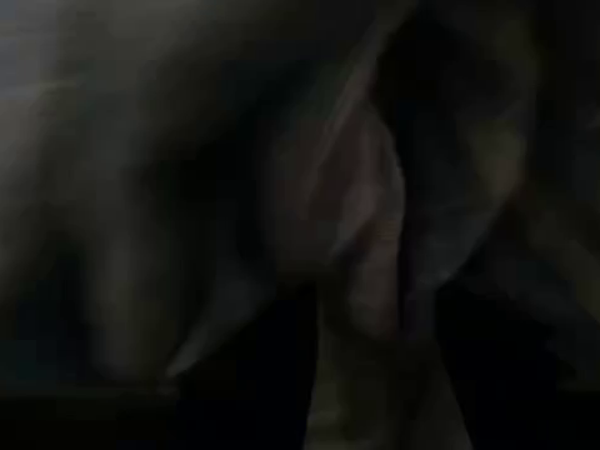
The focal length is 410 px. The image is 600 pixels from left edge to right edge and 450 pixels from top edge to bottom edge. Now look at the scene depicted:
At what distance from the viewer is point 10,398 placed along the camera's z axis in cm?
3.7

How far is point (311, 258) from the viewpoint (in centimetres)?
10.3

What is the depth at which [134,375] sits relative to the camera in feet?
0.336

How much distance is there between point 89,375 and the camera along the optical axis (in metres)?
0.103

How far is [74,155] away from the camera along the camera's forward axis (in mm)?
104

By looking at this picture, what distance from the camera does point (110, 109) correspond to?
0.103 meters

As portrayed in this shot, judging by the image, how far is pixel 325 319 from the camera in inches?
4.07

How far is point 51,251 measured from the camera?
0.345 feet

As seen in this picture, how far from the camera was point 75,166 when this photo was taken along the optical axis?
10.4cm
